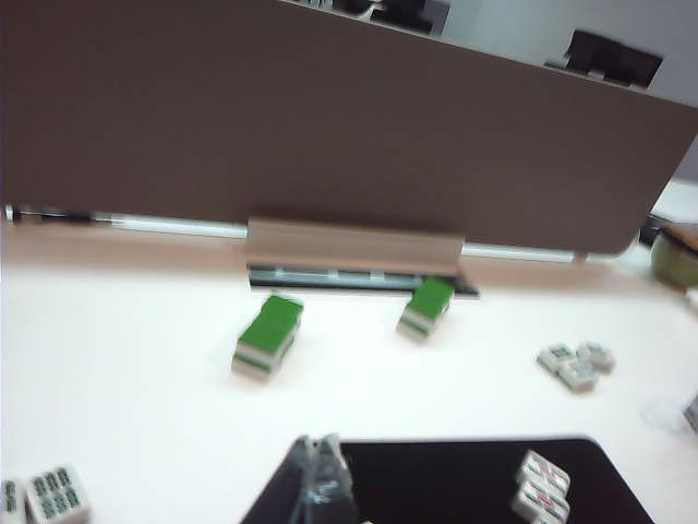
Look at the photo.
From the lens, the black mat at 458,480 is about 48.4 cm away.
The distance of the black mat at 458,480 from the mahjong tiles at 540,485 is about 7.7 cm.
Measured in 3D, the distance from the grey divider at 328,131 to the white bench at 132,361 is 39.3 cm.
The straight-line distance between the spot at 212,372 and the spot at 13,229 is 36.6 cm.
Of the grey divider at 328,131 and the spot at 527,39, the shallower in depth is the grey divider at 328,131.
